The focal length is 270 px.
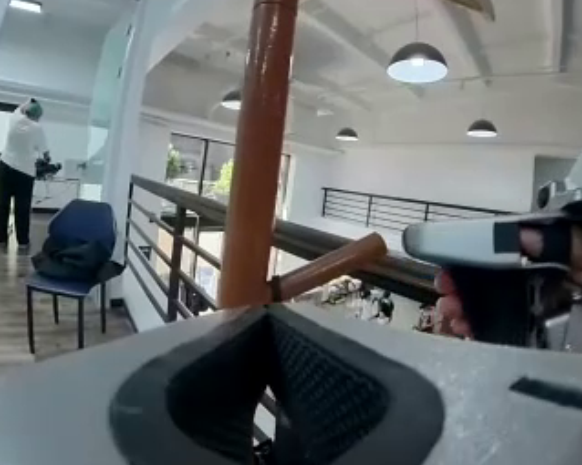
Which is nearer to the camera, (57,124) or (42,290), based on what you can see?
(42,290)

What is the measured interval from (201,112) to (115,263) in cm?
419.5

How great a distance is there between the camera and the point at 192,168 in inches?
216.87

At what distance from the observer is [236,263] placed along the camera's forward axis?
7.36 inches

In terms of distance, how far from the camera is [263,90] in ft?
0.527

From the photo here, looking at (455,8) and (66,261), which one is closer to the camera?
(66,261)

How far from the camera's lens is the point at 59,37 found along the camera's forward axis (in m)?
2.428

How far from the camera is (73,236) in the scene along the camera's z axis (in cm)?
135.7

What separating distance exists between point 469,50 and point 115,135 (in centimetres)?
497.9

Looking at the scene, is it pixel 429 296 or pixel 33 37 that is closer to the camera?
pixel 429 296

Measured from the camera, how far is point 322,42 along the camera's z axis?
3788mm

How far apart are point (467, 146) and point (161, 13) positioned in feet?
19.163

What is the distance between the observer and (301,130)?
19.097 feet

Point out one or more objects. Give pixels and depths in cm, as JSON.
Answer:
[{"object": "pole", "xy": [265, 70], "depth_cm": 15.7}]

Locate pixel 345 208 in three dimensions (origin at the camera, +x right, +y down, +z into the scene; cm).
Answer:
(143.1, -59.4, 718.8)

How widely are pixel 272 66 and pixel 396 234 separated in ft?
21.436

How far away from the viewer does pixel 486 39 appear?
3033 mm

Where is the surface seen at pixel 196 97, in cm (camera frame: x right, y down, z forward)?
(-180.6, -254.3, 461.4)
